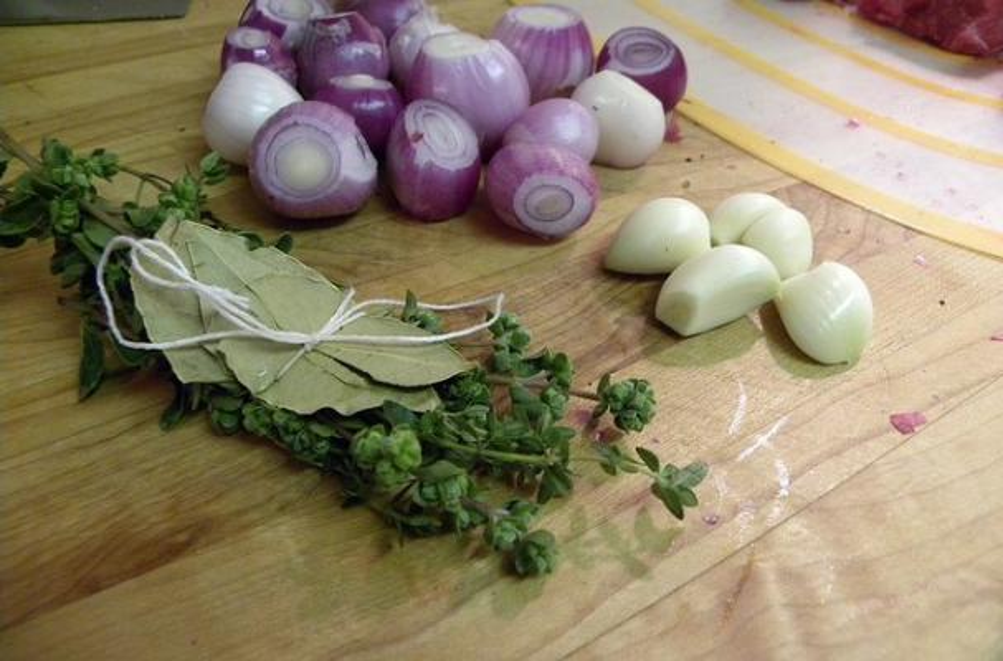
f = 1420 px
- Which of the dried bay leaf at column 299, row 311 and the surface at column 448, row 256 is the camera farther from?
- the surface at column 448, row 256
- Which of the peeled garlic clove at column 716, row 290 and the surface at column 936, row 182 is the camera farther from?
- the surface at column 936, row 182
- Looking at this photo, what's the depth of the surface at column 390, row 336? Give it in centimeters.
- 29.8 cm
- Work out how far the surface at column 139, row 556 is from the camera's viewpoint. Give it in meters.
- 0.273 m
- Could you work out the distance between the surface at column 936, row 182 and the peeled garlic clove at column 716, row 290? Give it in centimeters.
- 10.2 cm
